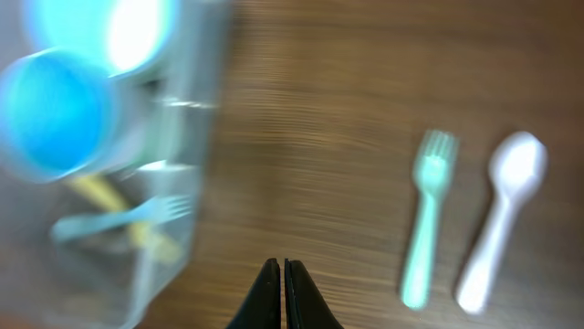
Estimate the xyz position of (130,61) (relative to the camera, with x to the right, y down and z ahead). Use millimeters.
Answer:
(-144, -92, 267)

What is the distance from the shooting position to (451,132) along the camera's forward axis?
26.2cm

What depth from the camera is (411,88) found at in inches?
10.43

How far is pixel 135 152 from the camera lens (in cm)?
30.1

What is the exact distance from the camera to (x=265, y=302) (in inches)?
2.52

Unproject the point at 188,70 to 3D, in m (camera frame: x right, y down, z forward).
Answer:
(-0.099, -0.091, 0.291)

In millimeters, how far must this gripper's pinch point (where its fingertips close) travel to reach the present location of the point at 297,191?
187

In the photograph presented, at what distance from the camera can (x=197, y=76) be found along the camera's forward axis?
0.290 meters

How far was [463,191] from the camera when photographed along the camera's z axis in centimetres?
26.2

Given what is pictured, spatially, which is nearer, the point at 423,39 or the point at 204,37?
the point at 423,39

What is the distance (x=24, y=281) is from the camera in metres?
0.324

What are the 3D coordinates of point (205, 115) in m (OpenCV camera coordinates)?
(-0.082, -0.047, 0.290)

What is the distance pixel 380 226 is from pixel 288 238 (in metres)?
0.086

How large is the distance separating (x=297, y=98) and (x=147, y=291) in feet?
0.820

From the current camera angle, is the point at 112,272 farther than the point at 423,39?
Yes

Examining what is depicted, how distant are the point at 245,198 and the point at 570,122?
29.2 centimetres

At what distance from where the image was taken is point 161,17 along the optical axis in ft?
0.872

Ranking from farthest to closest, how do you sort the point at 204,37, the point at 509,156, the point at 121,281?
the point at 121,281, the point at 204,37, the point at 509,156

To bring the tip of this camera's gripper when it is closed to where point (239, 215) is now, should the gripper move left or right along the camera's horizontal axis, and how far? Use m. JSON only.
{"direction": "left", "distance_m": 0.048}

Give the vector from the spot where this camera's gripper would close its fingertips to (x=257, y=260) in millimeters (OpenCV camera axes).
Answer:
(-30, 59, 193)

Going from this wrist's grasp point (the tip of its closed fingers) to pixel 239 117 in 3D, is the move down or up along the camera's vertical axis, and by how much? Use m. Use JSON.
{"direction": "up", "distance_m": 0.079}

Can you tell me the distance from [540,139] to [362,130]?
0.151 meters

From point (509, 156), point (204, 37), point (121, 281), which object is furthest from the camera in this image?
point (121, 281)

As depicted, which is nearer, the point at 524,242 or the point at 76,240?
the point at 524,242

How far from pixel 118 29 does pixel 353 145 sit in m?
0.240

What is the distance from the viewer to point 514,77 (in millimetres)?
254

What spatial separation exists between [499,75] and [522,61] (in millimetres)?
21
